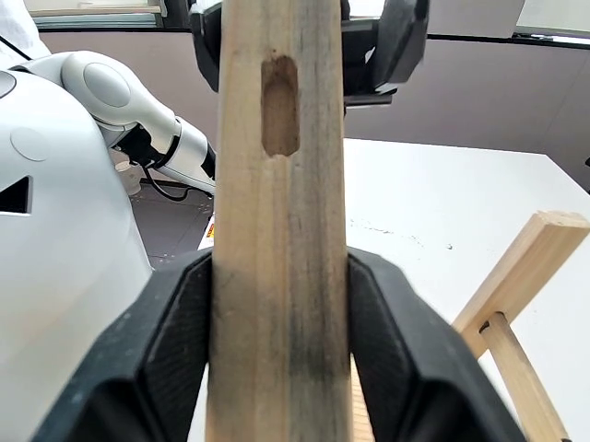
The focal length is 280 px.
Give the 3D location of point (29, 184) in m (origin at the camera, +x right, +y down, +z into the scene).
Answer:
(-0.165, -0.033, 0.175)

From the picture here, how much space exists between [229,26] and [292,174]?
0.191 ft

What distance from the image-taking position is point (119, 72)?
0.911ft

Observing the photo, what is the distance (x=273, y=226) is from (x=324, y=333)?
35 millimetres

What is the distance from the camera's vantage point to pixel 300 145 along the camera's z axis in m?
0.090

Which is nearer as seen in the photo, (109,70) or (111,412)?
(111,412)

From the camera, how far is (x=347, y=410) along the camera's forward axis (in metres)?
0.078

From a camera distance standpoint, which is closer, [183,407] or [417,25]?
[183,407]

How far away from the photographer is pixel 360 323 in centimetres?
7.5

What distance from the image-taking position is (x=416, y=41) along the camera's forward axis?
0.133 metres

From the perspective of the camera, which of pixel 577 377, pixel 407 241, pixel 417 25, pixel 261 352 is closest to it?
pixel 261 352

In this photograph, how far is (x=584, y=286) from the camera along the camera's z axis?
1.434ft

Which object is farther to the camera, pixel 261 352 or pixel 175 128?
pixel 175 128

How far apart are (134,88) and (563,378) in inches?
23.39

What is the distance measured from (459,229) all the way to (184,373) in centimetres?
58.8

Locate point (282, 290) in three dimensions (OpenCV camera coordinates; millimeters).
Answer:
(-2, 16, 83)

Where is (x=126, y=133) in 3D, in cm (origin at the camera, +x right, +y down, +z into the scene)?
(-17.7, -11.2, 30.5)

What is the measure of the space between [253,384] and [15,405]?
20.6cm

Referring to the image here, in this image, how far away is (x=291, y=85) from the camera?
0.315 feet

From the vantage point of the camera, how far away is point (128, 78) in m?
0.285

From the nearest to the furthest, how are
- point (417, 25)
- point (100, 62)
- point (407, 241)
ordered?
1. point (417, 25)
2. point (100, 62)
3. point (407, 241)

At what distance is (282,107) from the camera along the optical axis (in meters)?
0.096
